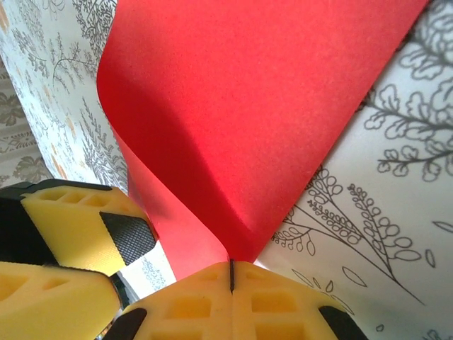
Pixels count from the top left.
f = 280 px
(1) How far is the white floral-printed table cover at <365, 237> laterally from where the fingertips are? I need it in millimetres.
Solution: Probably 30mm right.
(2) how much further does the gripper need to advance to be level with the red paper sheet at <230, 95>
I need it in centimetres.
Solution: 0.7cm from the fingertips.
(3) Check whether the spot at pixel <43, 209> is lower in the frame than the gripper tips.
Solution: No.
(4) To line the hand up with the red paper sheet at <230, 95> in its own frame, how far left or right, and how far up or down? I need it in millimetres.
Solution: It's 1mm left and 58mm up.
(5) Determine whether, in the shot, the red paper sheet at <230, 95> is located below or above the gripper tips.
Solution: The red paper sheet at <230, 95> appears above the gripper tips in the shot.
